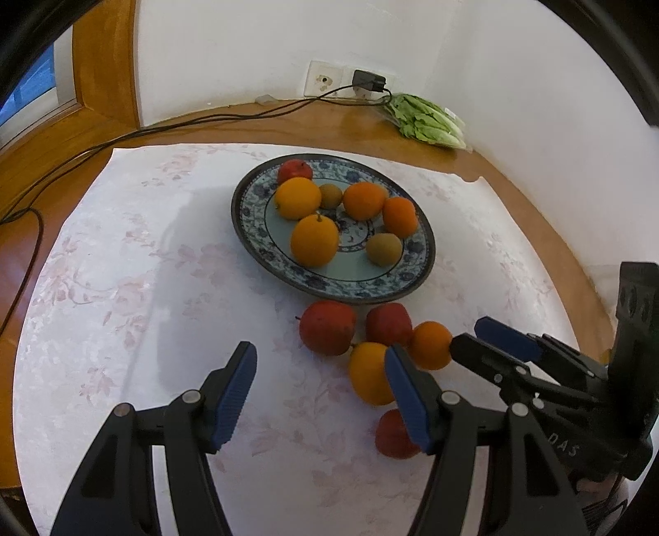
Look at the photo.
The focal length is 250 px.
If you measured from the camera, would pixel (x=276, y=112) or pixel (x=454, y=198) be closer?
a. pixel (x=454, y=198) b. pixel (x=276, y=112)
a.
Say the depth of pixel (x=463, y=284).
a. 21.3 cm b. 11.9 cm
a.
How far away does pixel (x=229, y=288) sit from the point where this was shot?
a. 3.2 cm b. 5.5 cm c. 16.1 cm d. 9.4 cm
c.
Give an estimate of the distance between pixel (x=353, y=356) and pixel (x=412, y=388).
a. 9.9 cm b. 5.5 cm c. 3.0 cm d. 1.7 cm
b.
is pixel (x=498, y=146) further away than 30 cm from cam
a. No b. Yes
b.
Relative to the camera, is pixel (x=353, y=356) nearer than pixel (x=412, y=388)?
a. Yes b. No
b.
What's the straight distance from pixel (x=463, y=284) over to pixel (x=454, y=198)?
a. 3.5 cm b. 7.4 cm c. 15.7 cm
c.
